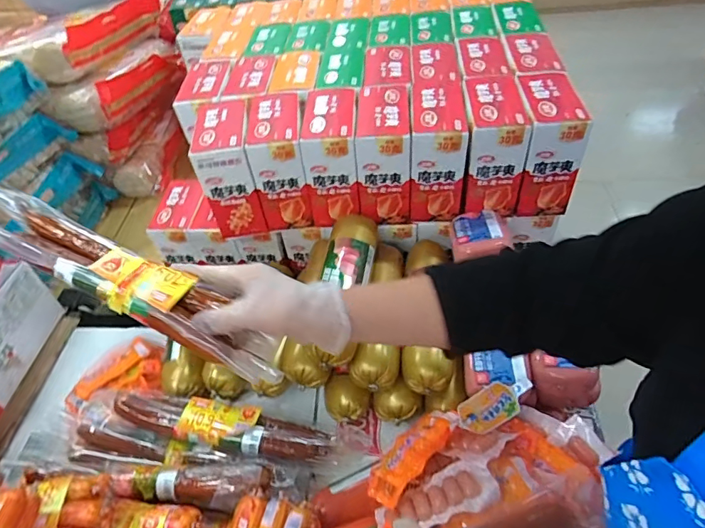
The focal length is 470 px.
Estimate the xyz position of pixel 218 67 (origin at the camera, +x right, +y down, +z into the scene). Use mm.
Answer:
(-199, -290, 701)

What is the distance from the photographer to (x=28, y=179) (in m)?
0.77

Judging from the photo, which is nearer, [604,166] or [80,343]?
[80,343]

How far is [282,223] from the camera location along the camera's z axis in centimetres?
65.2

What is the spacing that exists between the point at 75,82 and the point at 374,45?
1.762ft

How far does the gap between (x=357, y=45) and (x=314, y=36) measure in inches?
3.17

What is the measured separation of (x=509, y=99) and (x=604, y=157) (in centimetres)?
161.5

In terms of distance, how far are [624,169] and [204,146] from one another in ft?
6.21

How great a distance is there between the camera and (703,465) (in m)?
0.23

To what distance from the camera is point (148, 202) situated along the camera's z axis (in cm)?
95.5

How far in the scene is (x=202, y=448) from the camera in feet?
1.80

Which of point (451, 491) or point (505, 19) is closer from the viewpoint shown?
point (451, 491)

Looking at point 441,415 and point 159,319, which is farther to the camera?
point 441,415

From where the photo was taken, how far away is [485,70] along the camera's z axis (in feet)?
1.97

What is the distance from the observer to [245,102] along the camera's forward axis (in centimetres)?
63.2

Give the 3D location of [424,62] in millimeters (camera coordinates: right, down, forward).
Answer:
(97, -270, 636)

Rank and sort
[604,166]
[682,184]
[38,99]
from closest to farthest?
[38,99], [682,184], [604,166]

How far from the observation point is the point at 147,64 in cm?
87.2

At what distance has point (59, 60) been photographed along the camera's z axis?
784 millimetres

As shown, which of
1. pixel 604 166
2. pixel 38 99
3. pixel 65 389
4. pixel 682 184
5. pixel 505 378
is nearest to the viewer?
pixel 505 378

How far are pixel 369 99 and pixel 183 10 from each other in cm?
49.4

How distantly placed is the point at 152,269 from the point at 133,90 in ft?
1.80

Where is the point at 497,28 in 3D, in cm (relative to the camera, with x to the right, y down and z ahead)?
(20.2, -32.7, 65.8)
